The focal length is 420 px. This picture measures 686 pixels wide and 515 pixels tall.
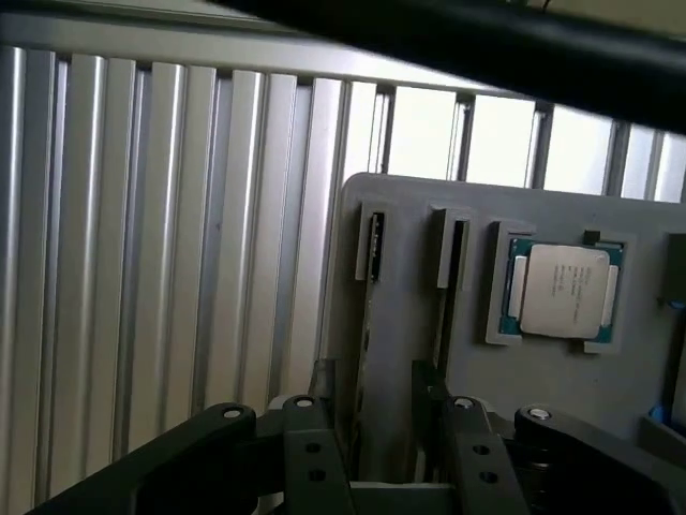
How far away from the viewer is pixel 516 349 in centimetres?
21.0

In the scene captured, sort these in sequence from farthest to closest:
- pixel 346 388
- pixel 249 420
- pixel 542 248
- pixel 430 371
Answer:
pixel 346 388
pixel 542 248
pixel 430 371
pixel 249 420

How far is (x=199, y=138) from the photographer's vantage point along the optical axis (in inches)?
8.32

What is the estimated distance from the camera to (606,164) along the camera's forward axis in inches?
8.29

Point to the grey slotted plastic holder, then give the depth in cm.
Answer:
(414, 214), 20.5 cm

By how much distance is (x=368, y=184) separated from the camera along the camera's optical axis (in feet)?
0.670

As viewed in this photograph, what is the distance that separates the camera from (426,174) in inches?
8.27

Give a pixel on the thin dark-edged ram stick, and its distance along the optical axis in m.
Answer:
[369, 311], 0.194 m

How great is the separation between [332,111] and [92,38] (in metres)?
0.125

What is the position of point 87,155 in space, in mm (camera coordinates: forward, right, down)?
(212, -129, -54)

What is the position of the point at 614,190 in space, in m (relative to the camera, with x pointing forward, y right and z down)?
(0.212, 0.138, -0.036)

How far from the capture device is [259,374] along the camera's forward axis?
21.9 cm

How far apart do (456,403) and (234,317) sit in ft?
0.448

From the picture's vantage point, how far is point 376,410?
0.694ft

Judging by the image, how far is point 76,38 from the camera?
20.8 centimetres

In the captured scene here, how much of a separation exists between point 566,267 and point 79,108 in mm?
249

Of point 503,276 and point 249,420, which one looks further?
point 503,276

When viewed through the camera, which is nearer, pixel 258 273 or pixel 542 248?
pixel 542 248

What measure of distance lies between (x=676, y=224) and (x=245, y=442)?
224 mm
